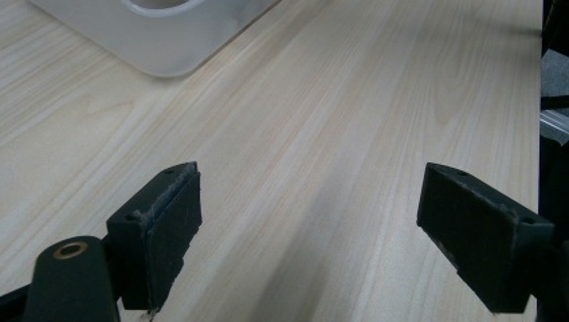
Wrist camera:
Query: Could you estimate how far the surface at x=43, y=125 is from the camera?
Result: about 5.8 in
Query: distance from camera to the surface at x=291, y=298?
Result: about 5.0 in
Query: Guess how far the surface at x=89, y=118 is from the lens.
Result: about 6.0 in
Query: Assess if the surface at x=377, y=289 is at a larger distance from the camera than the surface at x=309, y=97. True or false?
Result: false
